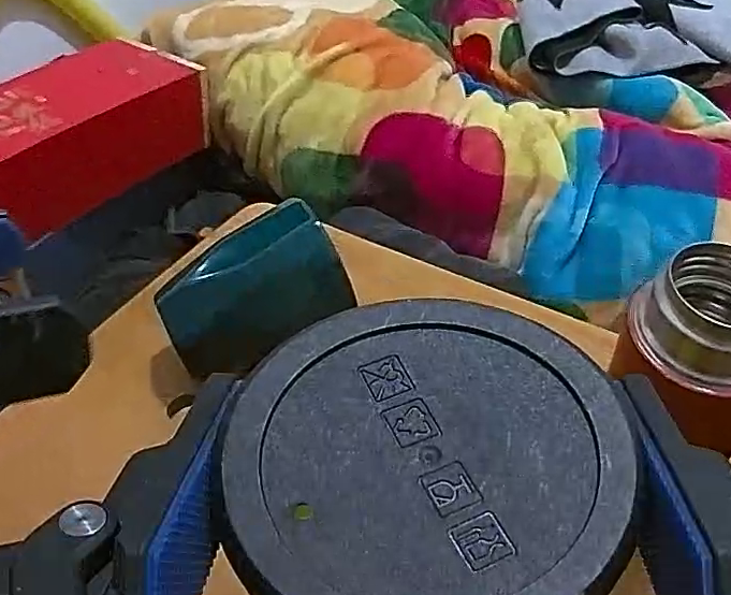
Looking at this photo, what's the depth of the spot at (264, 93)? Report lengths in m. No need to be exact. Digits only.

0.62

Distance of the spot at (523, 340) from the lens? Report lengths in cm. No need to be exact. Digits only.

11

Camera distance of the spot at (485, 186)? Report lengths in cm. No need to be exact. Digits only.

54

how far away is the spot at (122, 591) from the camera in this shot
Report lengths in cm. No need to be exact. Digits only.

7

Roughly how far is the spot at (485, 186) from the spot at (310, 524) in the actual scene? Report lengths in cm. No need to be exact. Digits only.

49

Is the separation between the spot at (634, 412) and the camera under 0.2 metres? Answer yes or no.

yes

